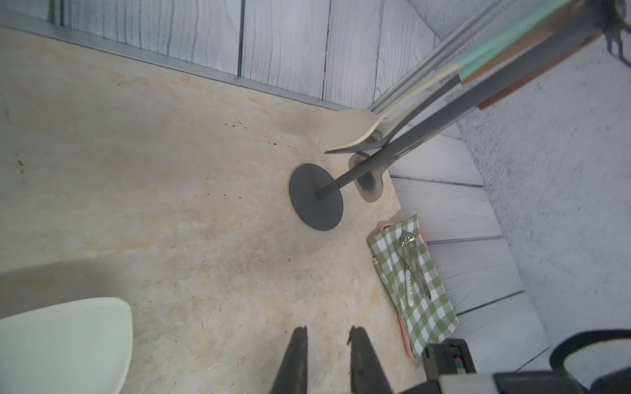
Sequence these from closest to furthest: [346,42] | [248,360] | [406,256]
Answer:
[248,360] < [346,42] < [406,256]

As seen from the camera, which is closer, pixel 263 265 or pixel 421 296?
pixel 263 265

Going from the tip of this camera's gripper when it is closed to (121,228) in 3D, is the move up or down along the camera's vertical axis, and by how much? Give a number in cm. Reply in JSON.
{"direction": "up", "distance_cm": 3.0}

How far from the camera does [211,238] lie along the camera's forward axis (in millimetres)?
306

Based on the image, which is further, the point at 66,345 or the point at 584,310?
the point at 584,310

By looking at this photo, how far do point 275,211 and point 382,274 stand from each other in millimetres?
282

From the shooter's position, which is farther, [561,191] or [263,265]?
[561,191]

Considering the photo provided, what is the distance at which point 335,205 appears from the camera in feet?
1.584

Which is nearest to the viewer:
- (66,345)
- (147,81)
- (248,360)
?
(66,345)

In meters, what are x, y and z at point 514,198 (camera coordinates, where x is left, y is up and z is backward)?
(-0.450, 0.025, -0.519)

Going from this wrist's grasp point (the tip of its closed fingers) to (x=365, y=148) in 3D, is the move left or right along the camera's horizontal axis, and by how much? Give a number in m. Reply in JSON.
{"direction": "right", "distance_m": 0.061}

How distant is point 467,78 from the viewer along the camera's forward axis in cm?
23.6

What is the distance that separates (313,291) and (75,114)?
38.2 centimetres

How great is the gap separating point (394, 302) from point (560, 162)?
0.441m

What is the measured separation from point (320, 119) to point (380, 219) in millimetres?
286

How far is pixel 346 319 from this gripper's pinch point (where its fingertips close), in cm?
35.3

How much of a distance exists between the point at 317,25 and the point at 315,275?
0.428 m

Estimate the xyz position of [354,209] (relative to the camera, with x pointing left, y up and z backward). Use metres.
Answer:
(-0.076, -0.002, -0.530)

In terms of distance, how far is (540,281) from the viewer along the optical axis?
50.9 centimetres

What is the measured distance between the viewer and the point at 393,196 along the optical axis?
66.4 centimetres

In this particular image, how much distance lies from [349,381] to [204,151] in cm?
35.7

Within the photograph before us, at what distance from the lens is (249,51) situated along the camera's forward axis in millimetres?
392

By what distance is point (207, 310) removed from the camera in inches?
10.94

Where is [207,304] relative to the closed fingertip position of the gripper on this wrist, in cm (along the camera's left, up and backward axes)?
(14.7, -6.4, -18.5)

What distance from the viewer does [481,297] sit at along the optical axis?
0.594m

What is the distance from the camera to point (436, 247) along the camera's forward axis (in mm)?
652

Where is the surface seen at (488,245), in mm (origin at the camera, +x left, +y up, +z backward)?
(-425, -87, -567)
